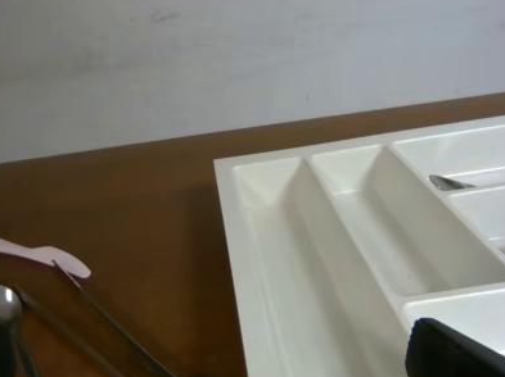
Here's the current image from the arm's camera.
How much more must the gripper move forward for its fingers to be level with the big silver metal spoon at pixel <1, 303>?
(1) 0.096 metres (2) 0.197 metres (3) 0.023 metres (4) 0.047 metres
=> 2
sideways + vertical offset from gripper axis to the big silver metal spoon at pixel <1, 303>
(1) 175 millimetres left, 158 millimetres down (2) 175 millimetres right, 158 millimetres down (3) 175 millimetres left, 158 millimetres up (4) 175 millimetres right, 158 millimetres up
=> 1
